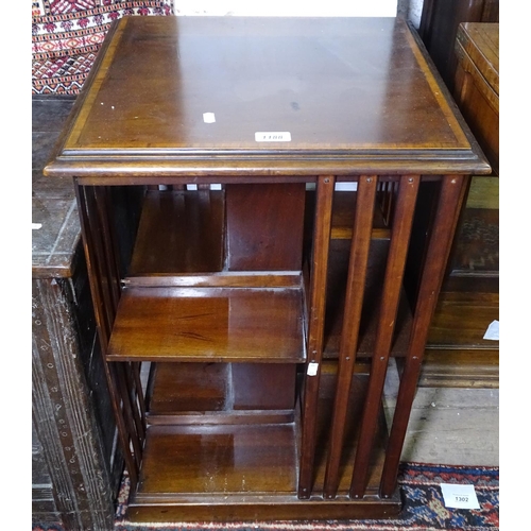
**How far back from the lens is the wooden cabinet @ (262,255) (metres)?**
1.75

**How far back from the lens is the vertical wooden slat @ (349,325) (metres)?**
1.63

